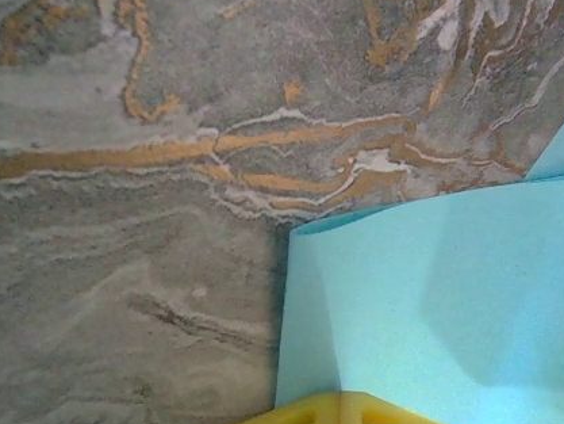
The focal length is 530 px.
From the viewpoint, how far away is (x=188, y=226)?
0.220 ft

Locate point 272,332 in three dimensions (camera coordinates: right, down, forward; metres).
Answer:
(-0.001, 0.018, 0.079)

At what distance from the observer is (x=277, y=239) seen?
0.07 meters

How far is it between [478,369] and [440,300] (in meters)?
0.02

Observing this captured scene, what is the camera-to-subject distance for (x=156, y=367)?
71mm

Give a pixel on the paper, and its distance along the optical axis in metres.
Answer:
(497, 306), 0.104 metres

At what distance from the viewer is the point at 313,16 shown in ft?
0.22

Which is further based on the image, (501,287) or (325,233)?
(501,287)

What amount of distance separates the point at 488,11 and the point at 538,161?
0.112 feet

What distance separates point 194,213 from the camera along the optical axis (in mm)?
67

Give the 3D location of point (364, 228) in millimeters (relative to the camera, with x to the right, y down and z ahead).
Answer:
(13, 3, 81)

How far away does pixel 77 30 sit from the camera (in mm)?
54

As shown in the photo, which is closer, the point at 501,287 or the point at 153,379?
the point at 153,379

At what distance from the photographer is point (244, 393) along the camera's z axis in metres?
0.08

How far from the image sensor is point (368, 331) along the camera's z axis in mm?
88

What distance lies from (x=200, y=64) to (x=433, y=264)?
53mm

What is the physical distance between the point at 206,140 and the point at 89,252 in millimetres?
18
